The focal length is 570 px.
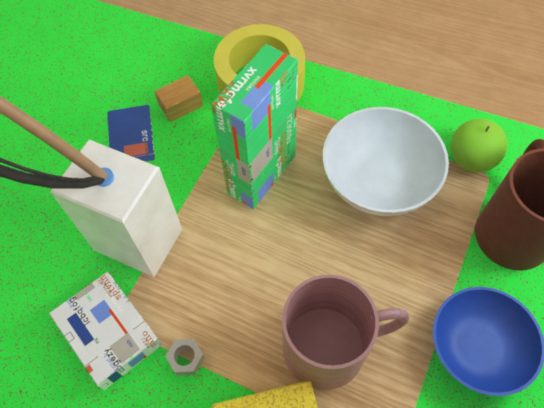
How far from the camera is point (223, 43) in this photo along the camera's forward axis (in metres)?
0.709

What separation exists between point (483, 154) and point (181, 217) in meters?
0.345

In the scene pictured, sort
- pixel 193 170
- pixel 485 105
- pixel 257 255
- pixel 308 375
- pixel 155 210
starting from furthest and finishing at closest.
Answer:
pixel 485 105 > pixel 193 170 > pixel 257 255 > pixel 155 210 > pixel 308 375

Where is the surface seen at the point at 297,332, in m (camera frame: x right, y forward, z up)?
(0.026, 0.579, -0.131)

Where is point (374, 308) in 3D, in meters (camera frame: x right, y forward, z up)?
(0.089, 0.494, -0.091)

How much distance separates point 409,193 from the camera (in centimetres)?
64.9

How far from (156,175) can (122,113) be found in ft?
0.764

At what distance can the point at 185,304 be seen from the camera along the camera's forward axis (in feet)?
1.967

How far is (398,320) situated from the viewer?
0.532 meters

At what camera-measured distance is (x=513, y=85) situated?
163.9 centimetres

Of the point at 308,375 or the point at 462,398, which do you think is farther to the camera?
the point at 462,398

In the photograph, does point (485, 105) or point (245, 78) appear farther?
point (485, 105)

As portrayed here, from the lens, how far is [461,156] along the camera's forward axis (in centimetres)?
63.9

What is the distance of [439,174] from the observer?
625 mm

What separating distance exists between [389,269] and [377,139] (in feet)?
0.528

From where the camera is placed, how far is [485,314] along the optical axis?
1.905ft

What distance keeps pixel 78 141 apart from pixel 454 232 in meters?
0.464
